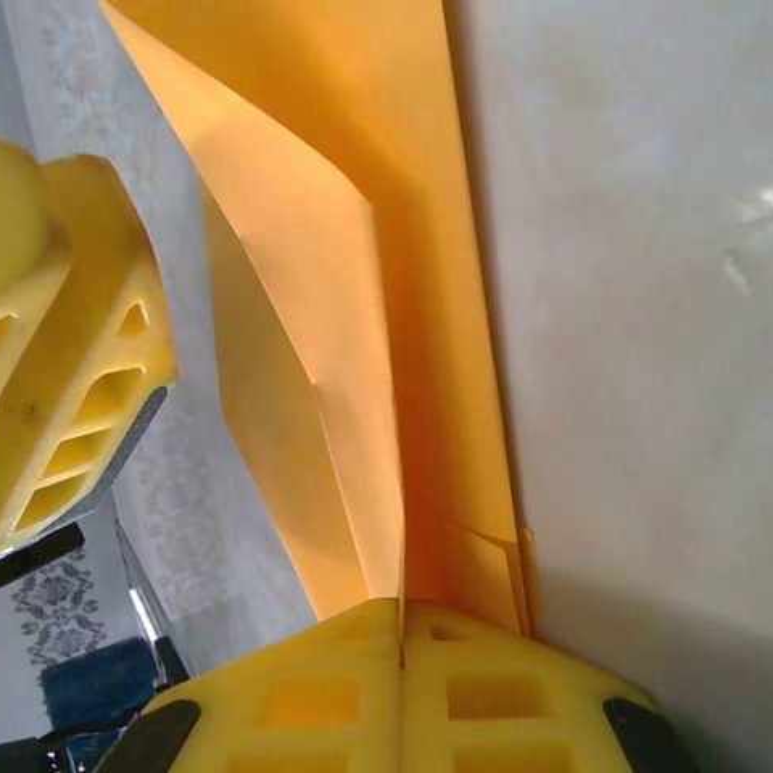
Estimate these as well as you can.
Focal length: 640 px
Is the fingertip distance to the paper at (314, 116) shorter than 0.1 m? (Y/N)
Y
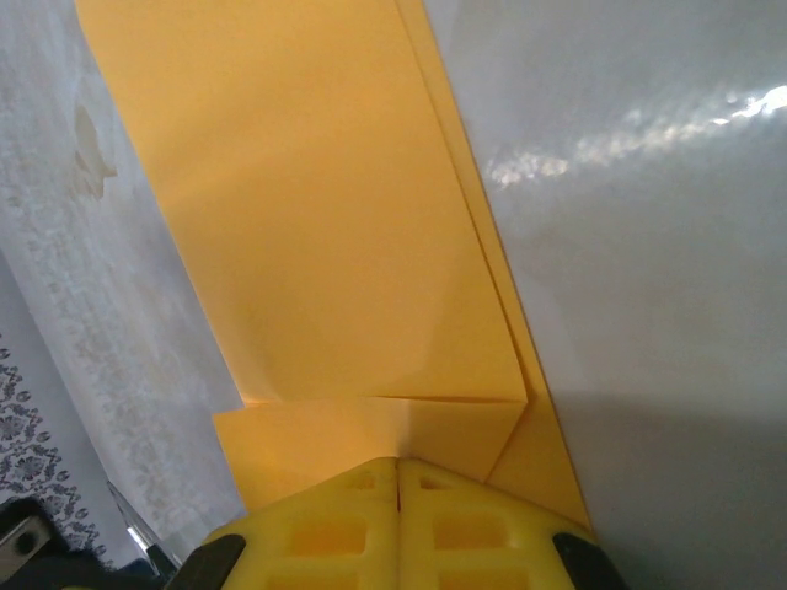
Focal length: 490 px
Is the fingertip distance to the paper at (288, 448) shorter than 0.06 m? (Y/N)
Y
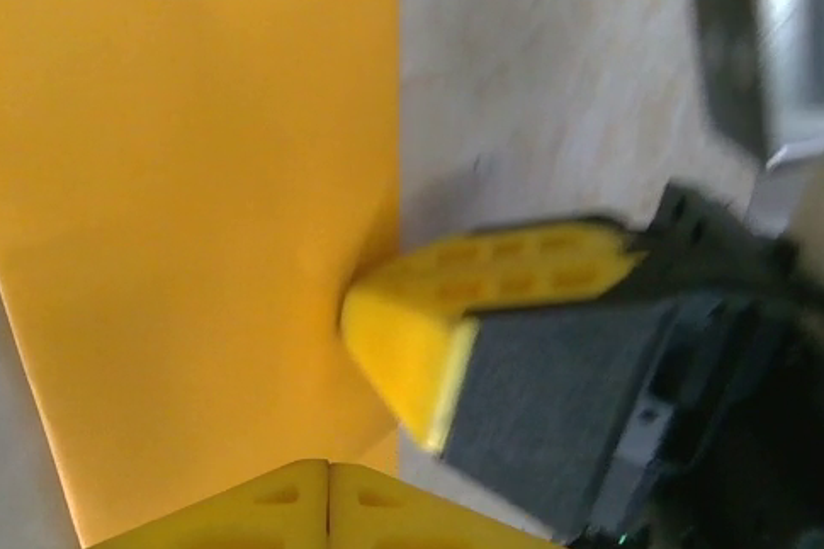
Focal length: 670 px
Is the fingertip distance to the orange paper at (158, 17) shorter than 0.17 m? (Y/N)
Y
